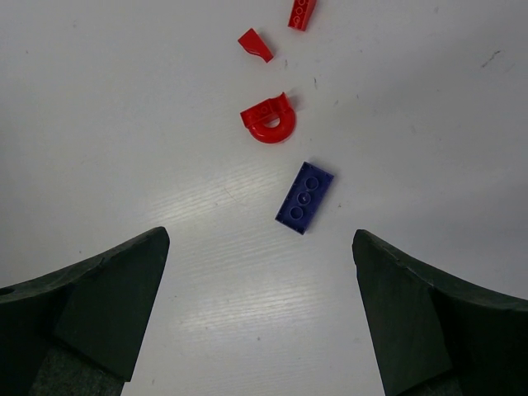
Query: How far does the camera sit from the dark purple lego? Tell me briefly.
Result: It's 314 mm away.
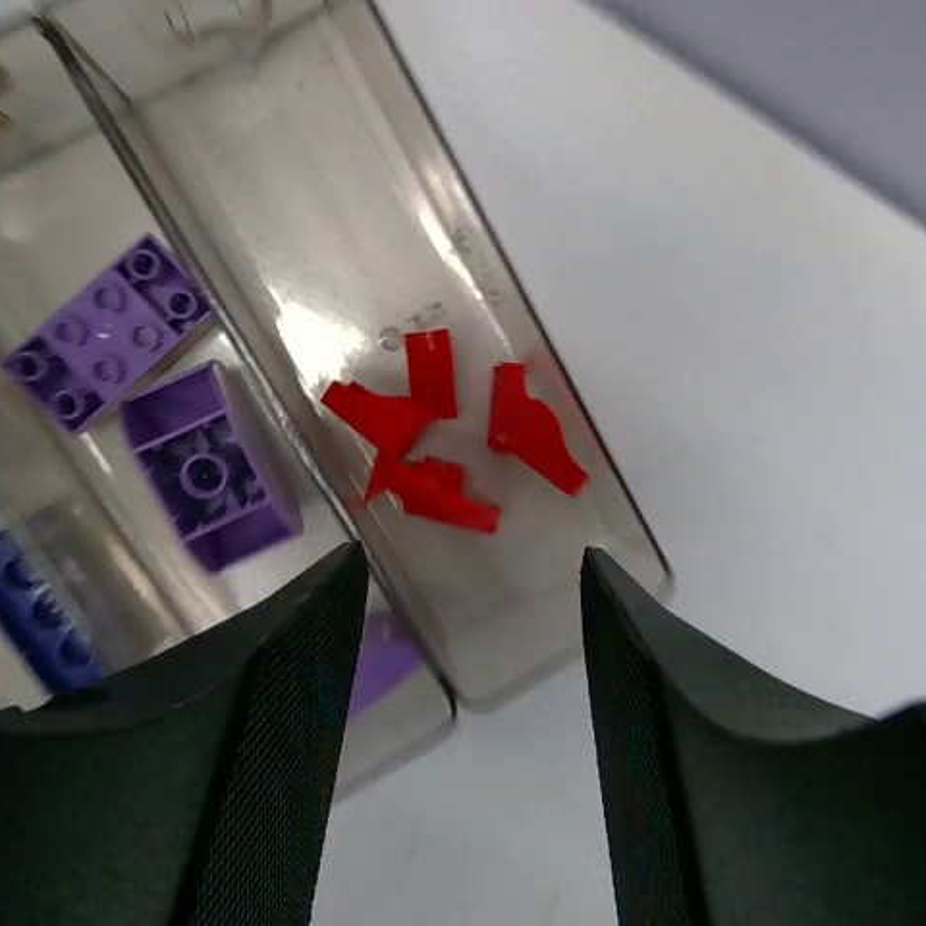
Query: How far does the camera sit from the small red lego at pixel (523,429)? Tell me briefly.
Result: It's 264 mm away.
